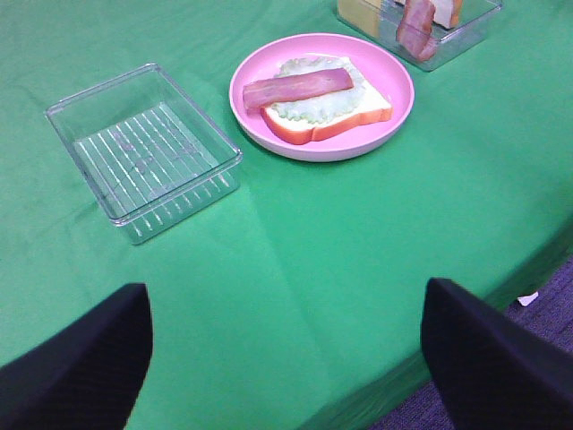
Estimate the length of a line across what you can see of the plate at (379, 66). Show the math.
Real size ≈ 20.8 cm
Edges: (229, 97), (414, 97)
Size in pixels = 414 - 229 = 185 px
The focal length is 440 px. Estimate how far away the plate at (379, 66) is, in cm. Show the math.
Distance from the camera = focal length * real size / size in pixels = 440 * 20.8 / 185 = 49.5 cm
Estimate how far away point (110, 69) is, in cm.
59.6
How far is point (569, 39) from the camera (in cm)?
60.5
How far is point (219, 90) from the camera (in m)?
0.56
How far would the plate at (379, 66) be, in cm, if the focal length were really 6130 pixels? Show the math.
Distance from the camera = focal length * real size / size in pixels = 6130 * 20.8 / 185 = 689.2 cm
